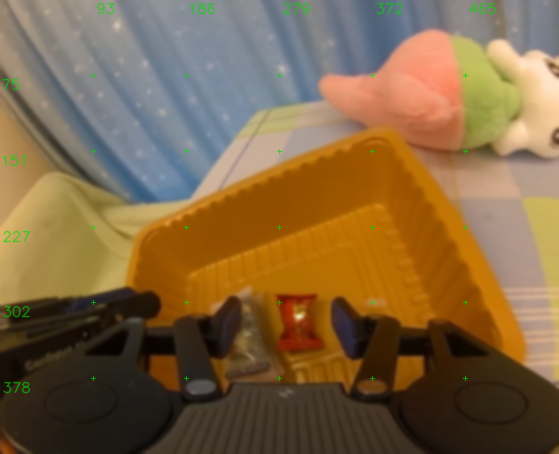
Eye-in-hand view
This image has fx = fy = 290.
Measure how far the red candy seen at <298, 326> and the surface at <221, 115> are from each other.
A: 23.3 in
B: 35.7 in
A: 23.3 in
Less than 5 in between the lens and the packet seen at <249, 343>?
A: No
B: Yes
A: No
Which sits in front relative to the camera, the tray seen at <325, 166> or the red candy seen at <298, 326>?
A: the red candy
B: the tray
A: the red candy
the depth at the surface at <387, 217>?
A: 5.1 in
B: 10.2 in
B: 10.2 in
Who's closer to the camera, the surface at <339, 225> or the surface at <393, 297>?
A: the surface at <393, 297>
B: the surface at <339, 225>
A: the surface at <393, 297>
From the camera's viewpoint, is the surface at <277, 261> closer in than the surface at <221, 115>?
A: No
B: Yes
B: Yes
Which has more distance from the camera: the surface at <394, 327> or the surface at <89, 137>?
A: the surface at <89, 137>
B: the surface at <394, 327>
A: the surface at <89, 137>
